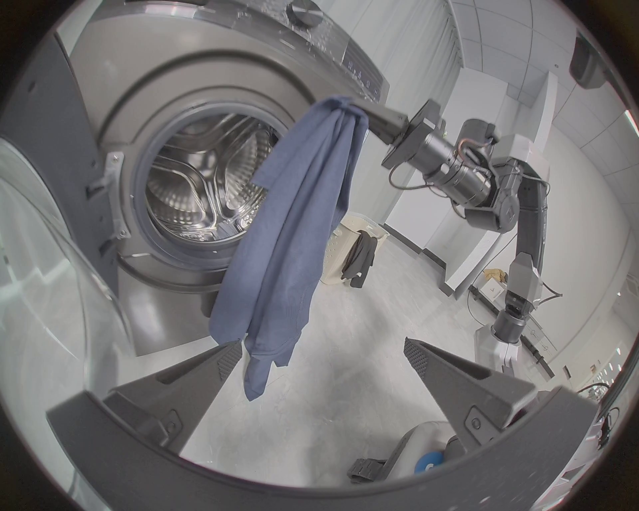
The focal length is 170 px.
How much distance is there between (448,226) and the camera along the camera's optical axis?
2.09 metres

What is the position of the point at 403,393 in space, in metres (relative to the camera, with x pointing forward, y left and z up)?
(0.548, -0.347, -0.573)

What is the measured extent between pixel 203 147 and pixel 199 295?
40.8 cm

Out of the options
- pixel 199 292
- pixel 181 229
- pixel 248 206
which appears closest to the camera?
pixel 199 292

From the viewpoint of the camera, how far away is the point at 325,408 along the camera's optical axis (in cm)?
43.2

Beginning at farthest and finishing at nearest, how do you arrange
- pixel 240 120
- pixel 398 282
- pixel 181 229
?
pixel 398 282 → pixel 181 229 → pixel 240 120

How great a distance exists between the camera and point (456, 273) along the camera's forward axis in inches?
56.83

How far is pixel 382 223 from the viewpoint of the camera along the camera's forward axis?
7.860 feet

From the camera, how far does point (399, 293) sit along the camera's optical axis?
119.3 centimetres

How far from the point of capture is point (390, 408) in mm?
483

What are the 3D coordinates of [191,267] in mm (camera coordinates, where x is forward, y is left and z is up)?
(300, 260, -27)

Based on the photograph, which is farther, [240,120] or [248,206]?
[248,206]

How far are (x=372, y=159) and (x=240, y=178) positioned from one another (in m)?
1.28

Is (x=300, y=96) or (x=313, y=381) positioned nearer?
(x=300, y=96)

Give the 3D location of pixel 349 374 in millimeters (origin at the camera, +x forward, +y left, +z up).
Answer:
(564, -113, -448)

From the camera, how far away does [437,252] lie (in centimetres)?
230.6

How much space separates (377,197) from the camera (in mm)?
1878

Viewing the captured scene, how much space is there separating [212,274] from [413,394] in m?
0.87

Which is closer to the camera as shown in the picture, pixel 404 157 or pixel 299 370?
pixel 404 157

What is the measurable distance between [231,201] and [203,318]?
40.4 centimetres

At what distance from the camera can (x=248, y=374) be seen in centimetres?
39.8

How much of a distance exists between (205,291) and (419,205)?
8.158 ft

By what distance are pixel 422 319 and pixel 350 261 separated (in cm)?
72.7
